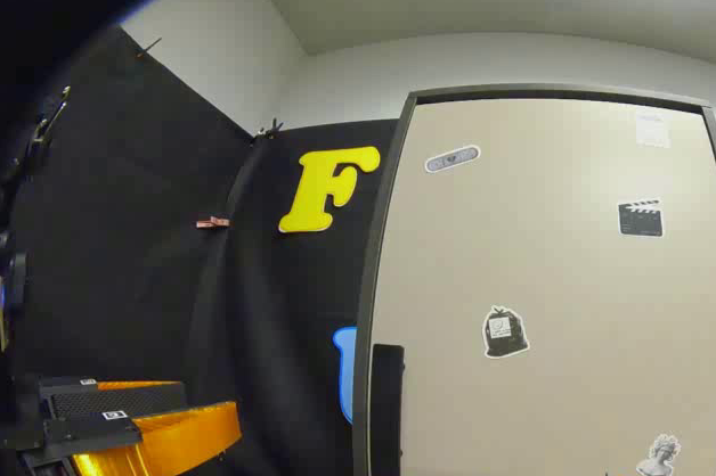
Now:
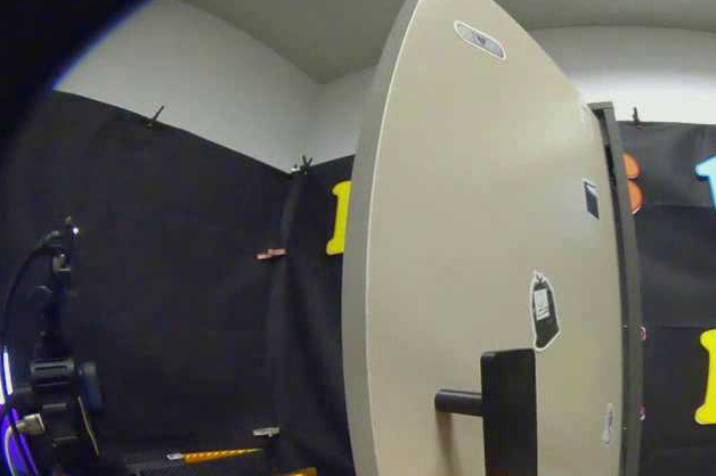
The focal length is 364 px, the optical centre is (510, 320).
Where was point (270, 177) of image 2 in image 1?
[232, 137]
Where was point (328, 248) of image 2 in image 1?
[282, 225]
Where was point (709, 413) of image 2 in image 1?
hidden
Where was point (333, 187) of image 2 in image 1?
[300, 156]
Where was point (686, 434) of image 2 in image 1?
hidden
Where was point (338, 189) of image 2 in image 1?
[306, 159]
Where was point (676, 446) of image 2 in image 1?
hidden
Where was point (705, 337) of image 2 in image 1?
hidden
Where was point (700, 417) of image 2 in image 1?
hidden
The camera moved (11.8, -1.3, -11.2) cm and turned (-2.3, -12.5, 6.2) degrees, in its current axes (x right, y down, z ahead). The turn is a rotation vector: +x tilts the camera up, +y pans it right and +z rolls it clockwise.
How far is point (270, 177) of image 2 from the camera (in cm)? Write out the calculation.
Same point in image 1: (232, 137)
Lens distortion: too large to triangulate
Estimated depth ≈ 106.9 cm
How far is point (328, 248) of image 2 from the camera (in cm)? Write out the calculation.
Same point in image 1: (282, 225)
Lens distortion: too large to triangulate
Estimated depth ≈ 105.6 cm
